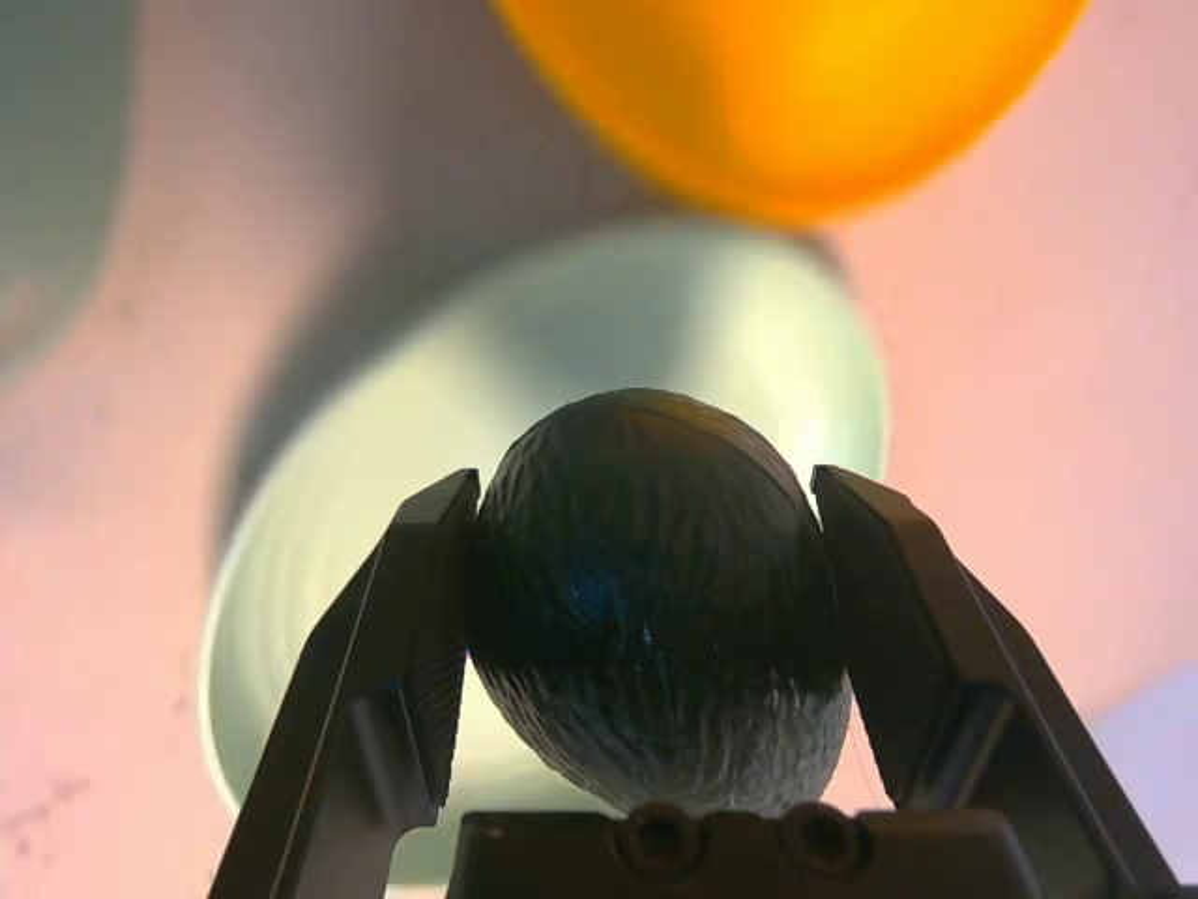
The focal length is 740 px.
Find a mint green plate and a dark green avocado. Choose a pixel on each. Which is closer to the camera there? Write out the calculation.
Mint green plate: pixel (373, 489), depth ~ 17.0 cm
Dark green avocado: pixel (650, 600), depth ~ 9.2 cm
Compare the depths: 9.2 < 17.0
Closer to the camera: dark green avocado
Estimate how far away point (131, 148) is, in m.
0.117
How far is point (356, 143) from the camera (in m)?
0.135
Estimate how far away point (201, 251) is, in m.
0.130
